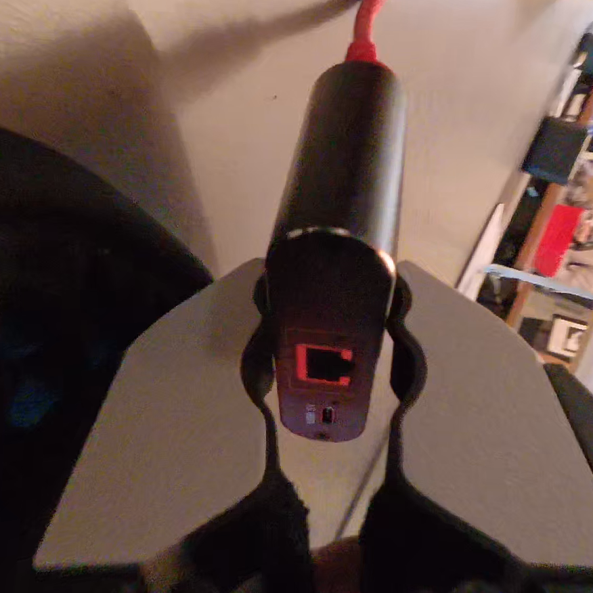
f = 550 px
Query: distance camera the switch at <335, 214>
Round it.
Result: 4 inches.
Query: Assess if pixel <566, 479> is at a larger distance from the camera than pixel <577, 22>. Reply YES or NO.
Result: NO.
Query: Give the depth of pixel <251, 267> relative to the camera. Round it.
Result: 5 inches.
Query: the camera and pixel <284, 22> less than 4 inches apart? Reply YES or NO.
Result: NO.
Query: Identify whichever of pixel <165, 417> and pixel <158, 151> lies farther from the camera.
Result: Pixel <158, 151>.
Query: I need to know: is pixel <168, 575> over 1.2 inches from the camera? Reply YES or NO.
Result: YES.
